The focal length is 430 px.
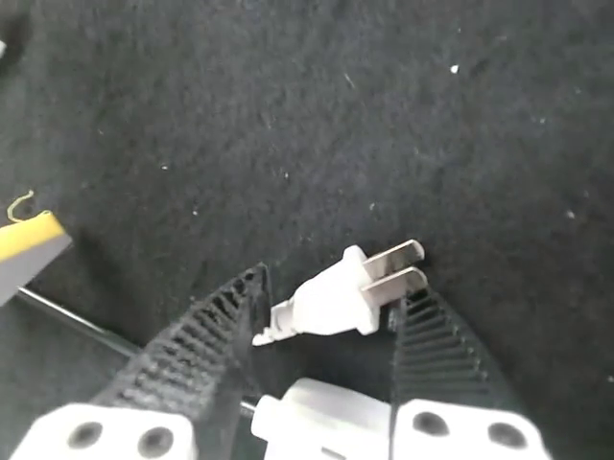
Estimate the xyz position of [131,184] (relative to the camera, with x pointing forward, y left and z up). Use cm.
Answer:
(13.8, 5.4, 1.2)

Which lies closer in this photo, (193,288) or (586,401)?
(586,401)

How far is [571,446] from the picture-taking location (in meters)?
0.109

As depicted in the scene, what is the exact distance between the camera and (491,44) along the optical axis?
4.11 inches

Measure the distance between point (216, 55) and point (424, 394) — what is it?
10.3 centimetres

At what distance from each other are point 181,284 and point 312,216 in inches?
1.89

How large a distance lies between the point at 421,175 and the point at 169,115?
76 millimetres

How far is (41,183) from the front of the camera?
148 mm

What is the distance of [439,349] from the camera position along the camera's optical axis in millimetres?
94

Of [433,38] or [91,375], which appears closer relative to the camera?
[433,38]

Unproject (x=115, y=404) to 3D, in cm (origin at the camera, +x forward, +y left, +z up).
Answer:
(7.9, 3.4, -3.3)

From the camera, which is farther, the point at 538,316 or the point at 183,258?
the point at 183,258

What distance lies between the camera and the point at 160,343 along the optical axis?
0.095 meters

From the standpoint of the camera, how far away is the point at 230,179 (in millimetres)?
128

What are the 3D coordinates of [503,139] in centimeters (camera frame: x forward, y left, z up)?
(10.6, -4.9, 2.0)

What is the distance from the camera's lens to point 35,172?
14.8 cm

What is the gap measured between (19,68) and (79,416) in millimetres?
124

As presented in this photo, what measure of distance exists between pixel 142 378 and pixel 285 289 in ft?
0.163

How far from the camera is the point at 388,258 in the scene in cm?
11.2

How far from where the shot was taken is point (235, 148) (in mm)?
126

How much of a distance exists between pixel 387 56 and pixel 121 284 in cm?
10.7
